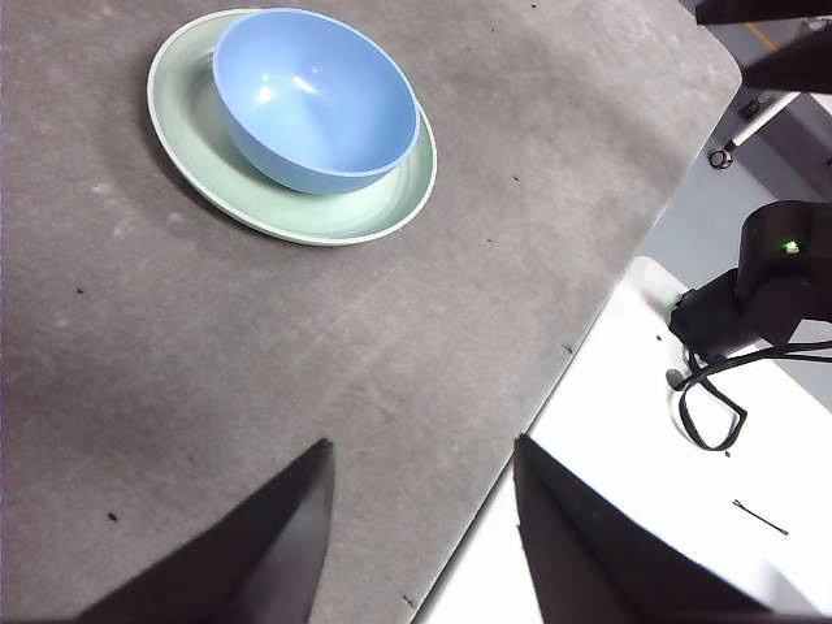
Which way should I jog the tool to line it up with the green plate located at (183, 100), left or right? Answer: Hmm, left.
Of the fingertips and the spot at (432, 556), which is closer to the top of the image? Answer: The fingertips are nearer the top of the image than the spot at (432, 556).
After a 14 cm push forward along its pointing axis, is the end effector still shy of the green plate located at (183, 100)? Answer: Yep
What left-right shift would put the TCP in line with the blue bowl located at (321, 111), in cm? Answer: Estimate: 7.9 cm left.
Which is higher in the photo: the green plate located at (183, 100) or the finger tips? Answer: The green plate located at (183, 100) is higher in the photo.
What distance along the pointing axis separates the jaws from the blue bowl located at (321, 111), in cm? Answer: Close to 36.3 cm.
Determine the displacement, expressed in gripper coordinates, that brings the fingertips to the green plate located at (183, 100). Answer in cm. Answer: Move 16.1 cm left, 6.5 cm up and 31.2 cm forward.
